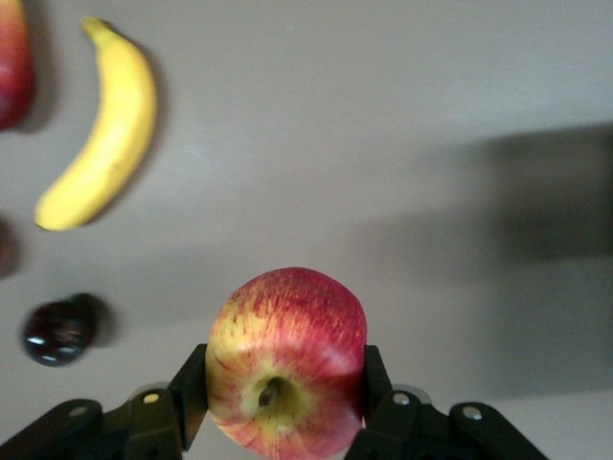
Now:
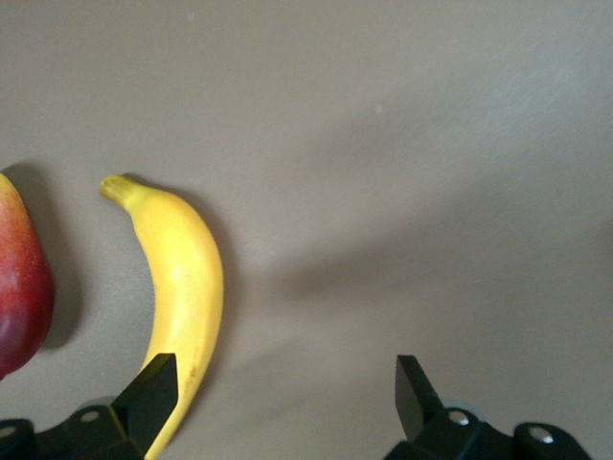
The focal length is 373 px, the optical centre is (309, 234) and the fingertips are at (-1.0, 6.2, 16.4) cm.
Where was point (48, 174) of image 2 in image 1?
[47, 3]
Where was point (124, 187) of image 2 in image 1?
[97, 27]
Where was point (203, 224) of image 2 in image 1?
[149, 71]
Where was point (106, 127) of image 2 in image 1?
out of view
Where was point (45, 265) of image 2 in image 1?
[31, 68]
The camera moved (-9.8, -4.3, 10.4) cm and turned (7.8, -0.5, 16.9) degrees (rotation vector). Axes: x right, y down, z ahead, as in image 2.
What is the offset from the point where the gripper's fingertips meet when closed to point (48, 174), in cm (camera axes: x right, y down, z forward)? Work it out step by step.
In image 1: (47, 3)
Lens distortion: small
Corrected for the turn = (47, 3) rotated by (-7.8, 0.5, -16.9) degrees = (21, 146)
Disparity in y = 146 - 174 = -28 px
Pixels from centre = 146 - 234 = -88 px
Depth = (focal length × move down - pixels from centre × move ahead) / disparity = (373 × (-4.3) - (-88) × 10.4) / (-28) = (-1603.9 - (-915.2)) / (-28) = -688.7 / (-28) = 24.6 cm
Right of the camera ≈ -17.5 cm
Down from the camera ≈ -3.9 cm
From the fingertips = (right, down, depth) - fingertips = (-17.5, -3.9, 24.6) - (-1.0, 6.2, 16.4) = (-16.5, -10.1, 8.2) cm
Would closing now pinch that exact spot? no
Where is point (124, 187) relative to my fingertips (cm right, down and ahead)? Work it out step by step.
In image 1: (97, 27)
Lens distortion: small
Corrected for the turn = (97, 27) rotated by (-7.8, 0.5, -16.9) degrees = (71, 154)
Disparity in x = 71 - 124 = -53 px
Pixels from centre = 71 - 309 = -238 px
Depth = (focal length × move right - pixels from centre × move ahead) / disparity = (373 × (-9.8) - (-238) × 10.4) / (-53) = (-3655.4 - (-2475.2)) / (-53) = -1180.2 / (-53) = 22.3 cm
Right of the camera = (x - centre x) × depth / focal length = (124 - 309) × 22.3 / 373 = -11.1 cm
Down from the camera = (y - centre y) × depth / focal length = (187 - 234) × 22.3 / 373 = -2.8 cm
From the fingertips = (right, down, depth) - fingertips = (-11.1, -2.8, 22.3) - (-1.0, 6.2, 16.4) = (-10.1, -9.0, 5.9) cm
Would closing now pinch that exact spot? no
